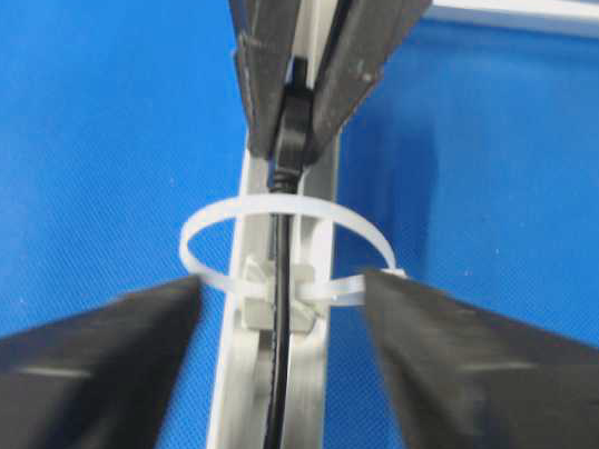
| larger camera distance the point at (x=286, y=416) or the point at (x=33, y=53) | the point at (x=33, y=53) |
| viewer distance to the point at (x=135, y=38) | 284 mm |
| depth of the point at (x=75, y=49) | 279 mm |
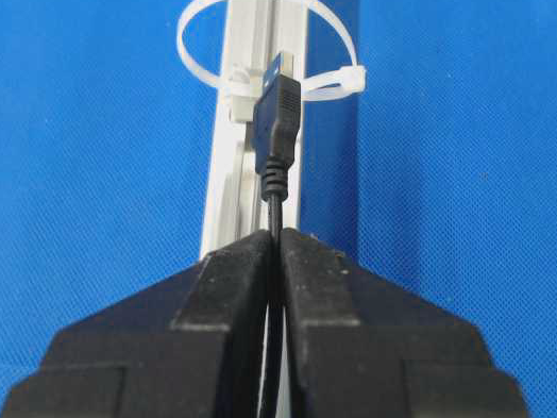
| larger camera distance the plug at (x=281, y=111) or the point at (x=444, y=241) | the point at (x=444, y=241) |
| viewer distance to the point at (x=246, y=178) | 219 mm |
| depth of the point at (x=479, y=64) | 278 mm |
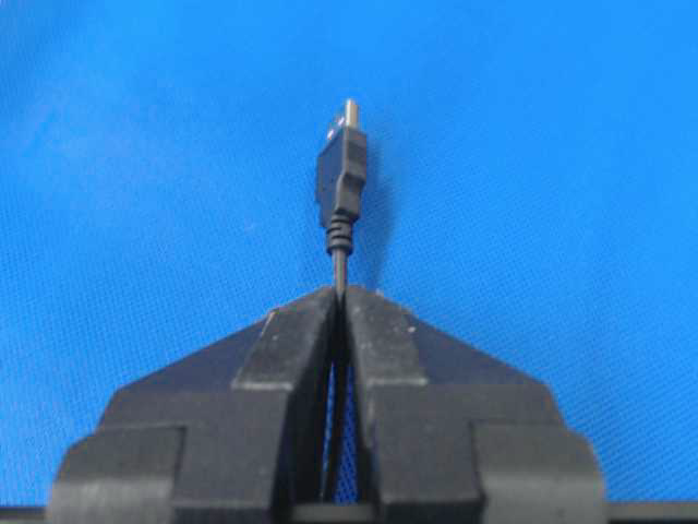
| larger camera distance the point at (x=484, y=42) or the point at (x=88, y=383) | the point at (x=484, y=42) |
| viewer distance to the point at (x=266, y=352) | 99 mm |
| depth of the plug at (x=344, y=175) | 167 mm |
